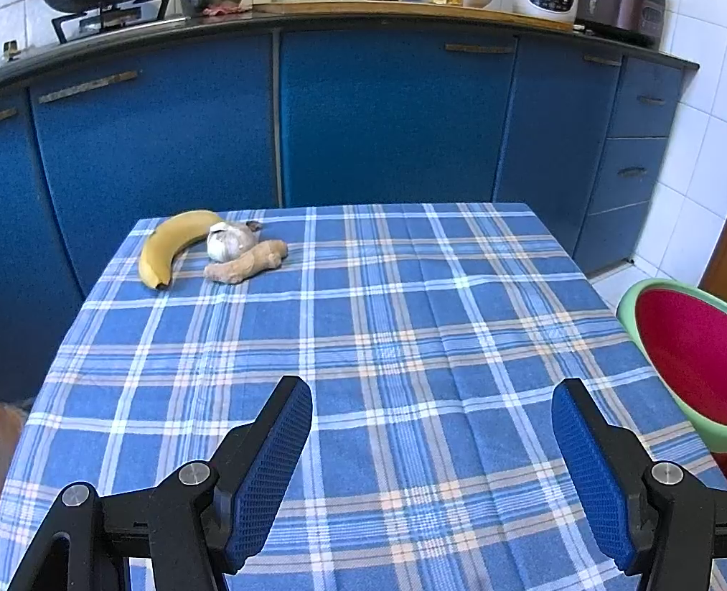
Which is the far one, pixel x=185, y=388 or pixel x=417, y=482?
Pixel x=185, y=388.
What's the spatial distance between pixel x=417, y=482 and pixel x=657, y=320?
The distance is about 42.4 cm.
Seen from the camera, which is farther off, pixel x=395, y=220 or pixel x=636, y=17?
Pixel x=636, y=17 is farther.
Let me know the depth of pixel x=635, y=359.
It's 34.8 cm away.
